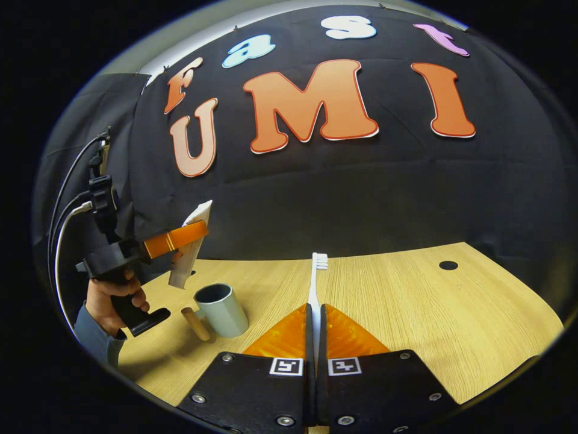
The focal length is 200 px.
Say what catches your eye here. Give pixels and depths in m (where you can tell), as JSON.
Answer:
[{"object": "white toothbrush", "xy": [315, 299]}, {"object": "toothpaste tube", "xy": [191, 248]}, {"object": "bench", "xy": [437, 313], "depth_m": 0.209}, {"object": "grey-blue cup", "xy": [221, 310], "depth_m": 0.253}, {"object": "small tan cylinder", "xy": [195, 323], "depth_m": 0.236}]

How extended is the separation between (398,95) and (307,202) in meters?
0.428

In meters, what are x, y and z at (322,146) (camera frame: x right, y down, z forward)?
(0.082, -0.208, 0.463)

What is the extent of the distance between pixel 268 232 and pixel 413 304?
0.465 meters

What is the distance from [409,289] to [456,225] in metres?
0.287

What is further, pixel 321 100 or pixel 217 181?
pixel 217 181

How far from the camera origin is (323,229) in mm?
538

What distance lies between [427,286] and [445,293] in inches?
1.88

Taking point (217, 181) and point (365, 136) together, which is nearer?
point (365, 136)

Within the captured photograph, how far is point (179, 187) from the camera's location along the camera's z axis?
2.227 feet

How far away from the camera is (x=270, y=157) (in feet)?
1.711

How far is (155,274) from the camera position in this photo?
66.1cm

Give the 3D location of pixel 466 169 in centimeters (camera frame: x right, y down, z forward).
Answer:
(46.5, -15.5, 33.0)

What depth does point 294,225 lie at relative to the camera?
56.5 centimetres

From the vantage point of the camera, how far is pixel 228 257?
2.310 ft

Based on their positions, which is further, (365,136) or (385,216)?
(385,216)

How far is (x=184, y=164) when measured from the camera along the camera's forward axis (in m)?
0.642

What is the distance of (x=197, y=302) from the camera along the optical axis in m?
0.249
